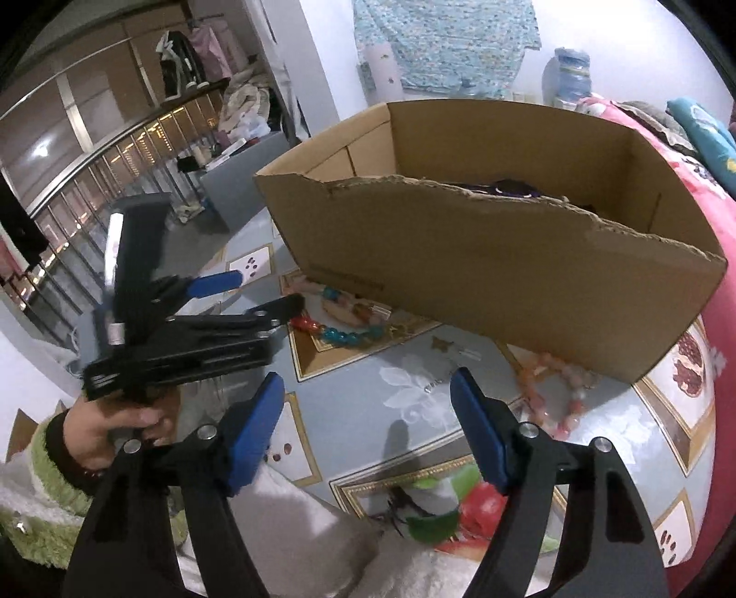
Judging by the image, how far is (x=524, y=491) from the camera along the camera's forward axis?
4.8 centimetres

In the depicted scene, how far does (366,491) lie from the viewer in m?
0.137

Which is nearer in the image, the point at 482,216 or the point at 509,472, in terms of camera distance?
the point at 509,472

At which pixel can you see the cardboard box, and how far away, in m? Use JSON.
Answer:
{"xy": [483, 267], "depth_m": 0.135}

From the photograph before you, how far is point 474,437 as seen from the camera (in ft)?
0.276

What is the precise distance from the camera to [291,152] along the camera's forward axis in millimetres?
199

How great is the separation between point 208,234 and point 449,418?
1894 millimetres

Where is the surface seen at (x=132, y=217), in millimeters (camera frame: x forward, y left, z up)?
(100, 115, 43)

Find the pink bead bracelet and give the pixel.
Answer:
(559, 395)

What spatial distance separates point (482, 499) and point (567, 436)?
6.2 centimetres

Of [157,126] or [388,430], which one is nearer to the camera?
[388,430]

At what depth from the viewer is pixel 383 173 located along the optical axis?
1.076 feet

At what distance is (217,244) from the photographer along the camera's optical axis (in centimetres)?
145.9

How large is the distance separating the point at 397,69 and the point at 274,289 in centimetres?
208.1

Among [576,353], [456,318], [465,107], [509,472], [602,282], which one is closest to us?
[509,472]

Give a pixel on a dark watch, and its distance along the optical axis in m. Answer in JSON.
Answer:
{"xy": [510, 187], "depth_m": 0.271}

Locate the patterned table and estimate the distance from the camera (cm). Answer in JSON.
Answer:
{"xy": [349, 390], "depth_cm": 18.1}

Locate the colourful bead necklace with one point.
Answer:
[342,334]

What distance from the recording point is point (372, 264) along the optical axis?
189 mm

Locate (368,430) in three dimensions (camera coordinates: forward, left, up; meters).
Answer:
(0.160, -0.002, -0.077)

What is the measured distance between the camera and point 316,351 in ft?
0.688

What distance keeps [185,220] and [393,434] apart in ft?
8.060
